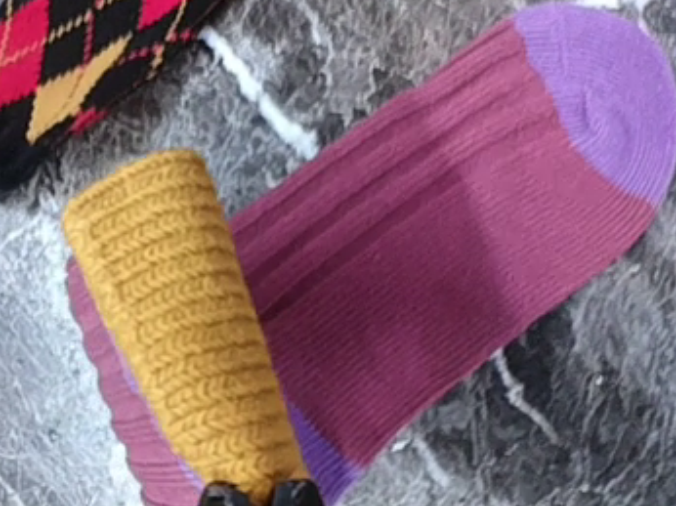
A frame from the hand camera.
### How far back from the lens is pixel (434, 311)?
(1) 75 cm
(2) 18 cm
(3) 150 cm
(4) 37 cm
2

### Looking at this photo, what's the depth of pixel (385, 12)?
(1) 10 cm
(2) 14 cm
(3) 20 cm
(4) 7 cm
3

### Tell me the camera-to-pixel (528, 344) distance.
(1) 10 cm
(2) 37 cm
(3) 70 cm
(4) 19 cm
4

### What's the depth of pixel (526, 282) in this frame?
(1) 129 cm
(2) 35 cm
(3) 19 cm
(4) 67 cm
3

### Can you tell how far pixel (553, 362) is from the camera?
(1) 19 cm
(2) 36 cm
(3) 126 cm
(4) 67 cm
1

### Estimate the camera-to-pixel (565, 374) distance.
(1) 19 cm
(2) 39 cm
1

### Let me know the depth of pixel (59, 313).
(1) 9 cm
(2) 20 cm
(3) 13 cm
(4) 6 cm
2

